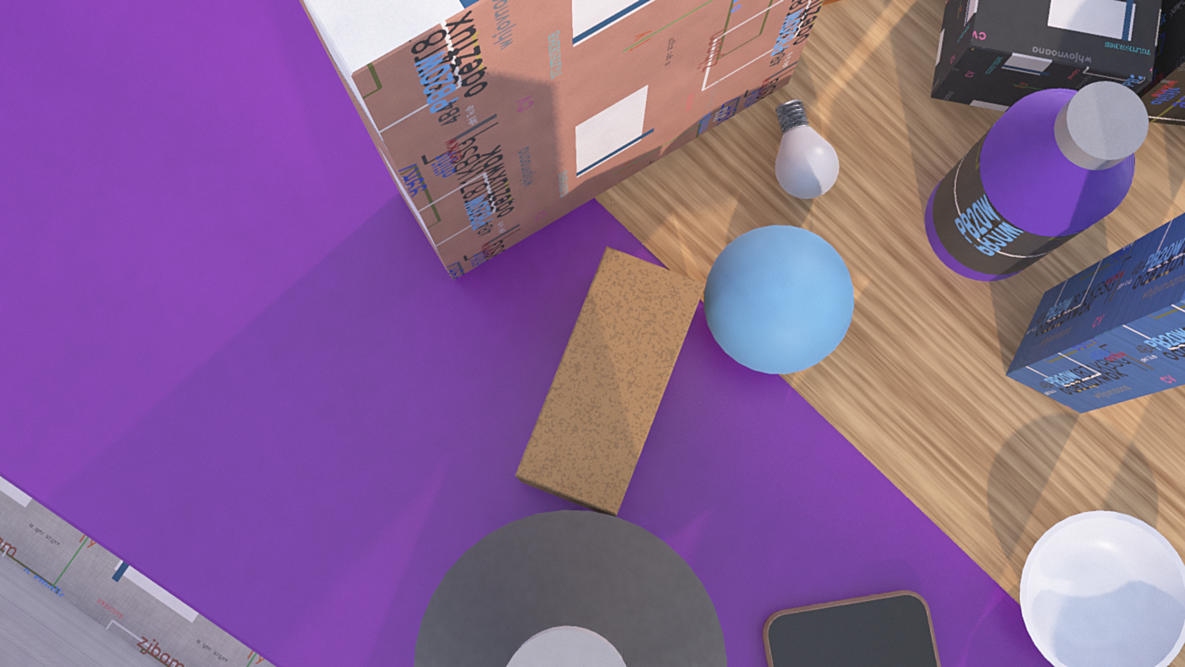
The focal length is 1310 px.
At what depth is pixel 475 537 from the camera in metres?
0.60

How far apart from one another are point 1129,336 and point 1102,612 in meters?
0.17

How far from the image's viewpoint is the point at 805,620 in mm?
588

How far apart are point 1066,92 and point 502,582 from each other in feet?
1.04

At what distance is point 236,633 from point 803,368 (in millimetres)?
283

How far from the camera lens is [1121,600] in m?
0.59

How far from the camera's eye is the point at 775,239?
56.5cm

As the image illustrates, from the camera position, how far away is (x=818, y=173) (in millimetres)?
602

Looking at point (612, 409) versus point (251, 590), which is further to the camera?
point (251, 590)

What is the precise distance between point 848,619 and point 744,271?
16.5 cm

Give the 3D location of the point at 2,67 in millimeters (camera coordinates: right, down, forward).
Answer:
(-288, -130, 638)

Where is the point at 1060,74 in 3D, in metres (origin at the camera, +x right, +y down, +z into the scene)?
(0.208, -0.115, 0.581)

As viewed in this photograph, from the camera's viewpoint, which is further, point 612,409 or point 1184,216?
point 612,409

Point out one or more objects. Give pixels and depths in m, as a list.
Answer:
- box (609, 382): 0.559 m
- bulb (803, 155): 0.601 m

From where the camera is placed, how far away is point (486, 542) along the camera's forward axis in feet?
1.21

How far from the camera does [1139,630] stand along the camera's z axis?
1.931 feet

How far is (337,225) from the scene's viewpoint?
62.6cm

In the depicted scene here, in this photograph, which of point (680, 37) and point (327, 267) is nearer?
point (680, 37)
